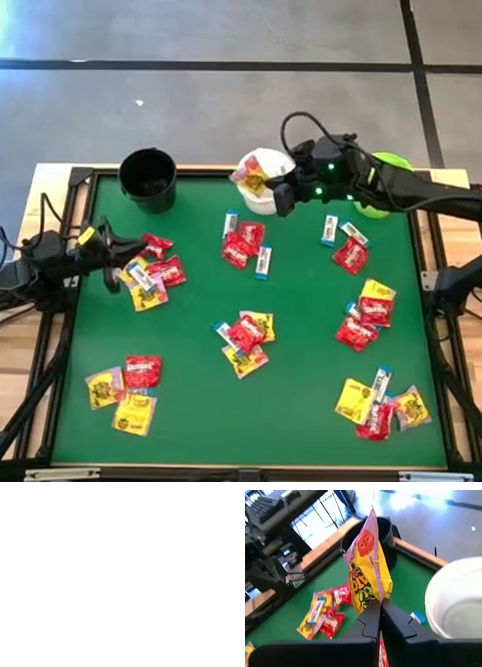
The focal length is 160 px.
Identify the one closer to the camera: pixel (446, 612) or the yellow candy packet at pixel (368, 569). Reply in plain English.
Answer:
The yellow candy packet at pixel (368, 569) is closer.
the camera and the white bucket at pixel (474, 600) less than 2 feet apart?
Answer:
Yes.
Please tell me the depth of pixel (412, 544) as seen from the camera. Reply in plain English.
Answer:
It's roughly 5.6 feet from the lens.
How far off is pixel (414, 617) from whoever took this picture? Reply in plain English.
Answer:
Around 1.2 feet.
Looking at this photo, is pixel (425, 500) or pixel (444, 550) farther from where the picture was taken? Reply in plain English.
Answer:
It would be pixel (425, 500).
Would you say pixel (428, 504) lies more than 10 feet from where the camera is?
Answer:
No.
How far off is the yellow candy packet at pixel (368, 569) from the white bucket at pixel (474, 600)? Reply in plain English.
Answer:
That's roughly 1.0 feet.
